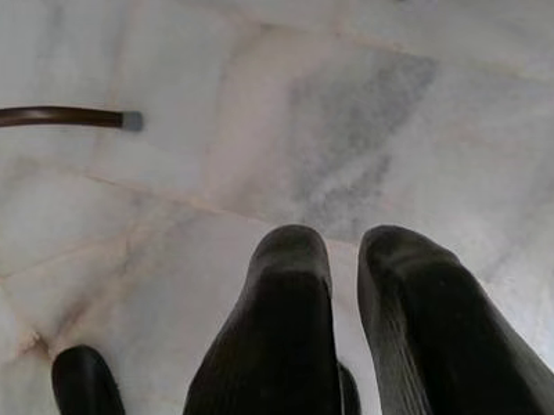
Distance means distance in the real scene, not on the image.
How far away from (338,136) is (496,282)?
252 millimetres

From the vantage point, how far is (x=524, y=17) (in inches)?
27.34

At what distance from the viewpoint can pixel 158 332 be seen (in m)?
0.668

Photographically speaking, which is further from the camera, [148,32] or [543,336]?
[148,32]

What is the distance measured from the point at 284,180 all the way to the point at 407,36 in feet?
0.792

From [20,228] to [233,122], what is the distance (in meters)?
0.311

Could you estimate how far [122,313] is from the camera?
677 millimetres

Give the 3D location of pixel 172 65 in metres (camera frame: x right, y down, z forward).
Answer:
(-0.139, -0.188, 0.735)

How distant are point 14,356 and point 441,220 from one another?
1.801ft

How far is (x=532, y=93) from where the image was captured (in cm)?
67.5

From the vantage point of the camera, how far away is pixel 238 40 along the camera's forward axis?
0.731 m

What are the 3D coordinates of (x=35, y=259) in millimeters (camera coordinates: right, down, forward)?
(-311, 67, 704)

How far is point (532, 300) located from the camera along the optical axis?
633 millimetres

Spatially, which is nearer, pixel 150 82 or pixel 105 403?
pixel 105 403

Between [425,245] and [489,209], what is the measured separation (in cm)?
61.4

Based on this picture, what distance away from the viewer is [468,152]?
670 mm

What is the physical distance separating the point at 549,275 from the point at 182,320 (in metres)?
0.427

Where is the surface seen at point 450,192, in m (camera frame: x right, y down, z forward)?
(0.205, -0.017, 0.664)

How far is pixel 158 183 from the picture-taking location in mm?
704

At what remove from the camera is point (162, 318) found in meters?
0.671
